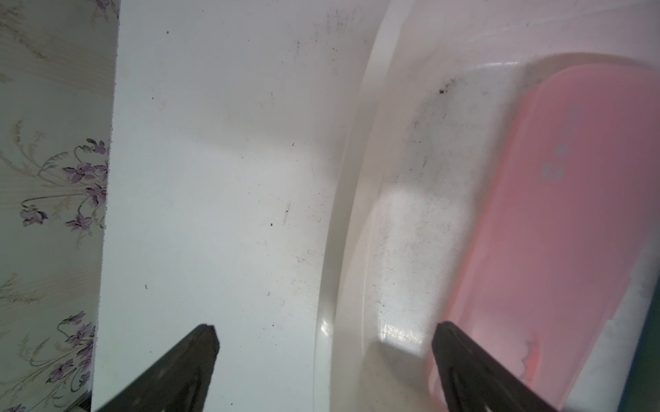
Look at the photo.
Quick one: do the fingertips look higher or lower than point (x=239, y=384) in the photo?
The fingertips are higher in the photo.
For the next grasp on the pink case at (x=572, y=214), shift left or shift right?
Right, judging by the image.
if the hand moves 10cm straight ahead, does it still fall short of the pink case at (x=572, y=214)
No
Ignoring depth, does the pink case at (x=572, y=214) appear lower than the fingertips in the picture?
No.
